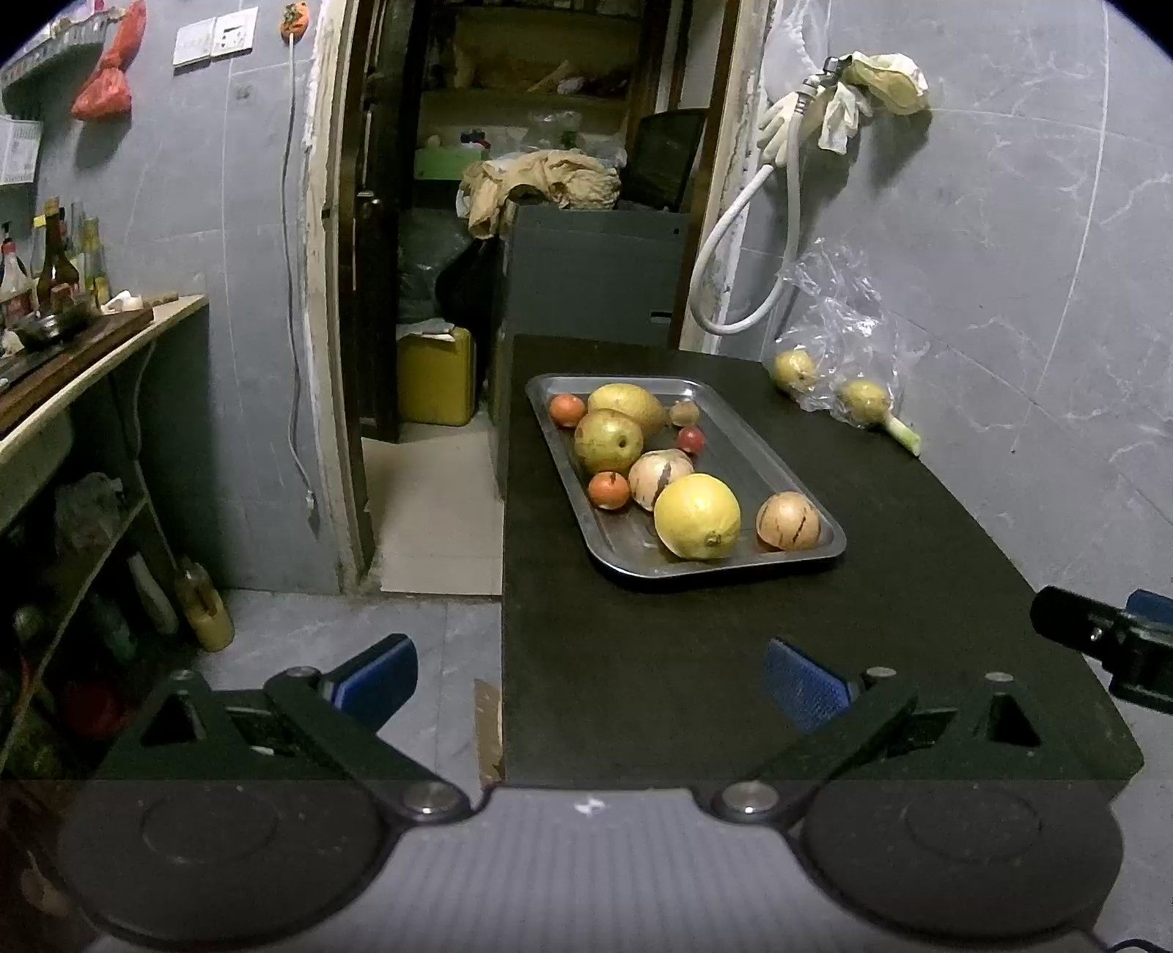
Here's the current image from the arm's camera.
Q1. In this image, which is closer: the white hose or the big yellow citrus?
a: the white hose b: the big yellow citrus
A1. b

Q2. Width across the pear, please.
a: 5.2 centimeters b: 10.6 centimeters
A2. a

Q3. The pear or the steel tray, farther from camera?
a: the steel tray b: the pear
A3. a

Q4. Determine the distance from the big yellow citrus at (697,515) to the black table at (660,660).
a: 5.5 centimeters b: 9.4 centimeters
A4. b

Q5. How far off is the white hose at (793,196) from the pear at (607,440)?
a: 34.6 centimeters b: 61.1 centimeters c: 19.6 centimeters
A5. b

